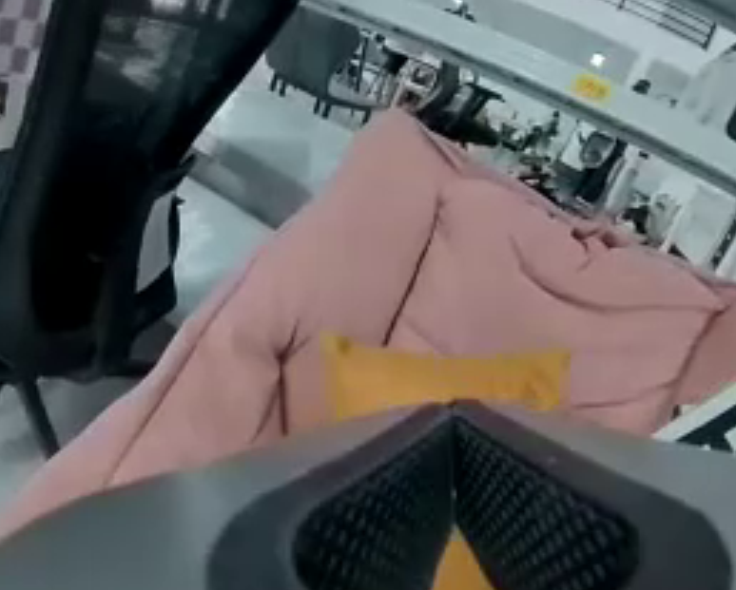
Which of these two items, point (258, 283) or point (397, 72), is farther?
point (397, 72)

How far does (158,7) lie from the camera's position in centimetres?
35.0

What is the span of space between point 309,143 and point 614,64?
17.245 feet

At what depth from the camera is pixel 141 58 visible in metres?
0.40

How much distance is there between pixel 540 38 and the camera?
458.6 cm

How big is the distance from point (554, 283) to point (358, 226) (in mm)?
232

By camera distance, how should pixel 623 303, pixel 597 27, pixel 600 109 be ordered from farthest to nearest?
pixel 597 27
pixel 600 109
pixel 623 303

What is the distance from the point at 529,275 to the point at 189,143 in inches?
23.60

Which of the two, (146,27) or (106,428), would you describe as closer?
(106,428)

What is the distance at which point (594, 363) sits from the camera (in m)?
0.46

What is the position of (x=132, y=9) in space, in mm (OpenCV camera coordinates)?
(-230, -247, 324)

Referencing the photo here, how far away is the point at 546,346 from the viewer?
470 mm

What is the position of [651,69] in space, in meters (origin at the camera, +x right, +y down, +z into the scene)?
(3.563, -2.723, 4.151)

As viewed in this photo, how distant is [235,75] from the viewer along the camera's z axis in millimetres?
655

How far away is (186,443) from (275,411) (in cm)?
9.7

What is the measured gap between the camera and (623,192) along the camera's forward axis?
356.1 cm

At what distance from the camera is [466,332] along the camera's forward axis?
0.49m

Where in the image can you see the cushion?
[443,377]
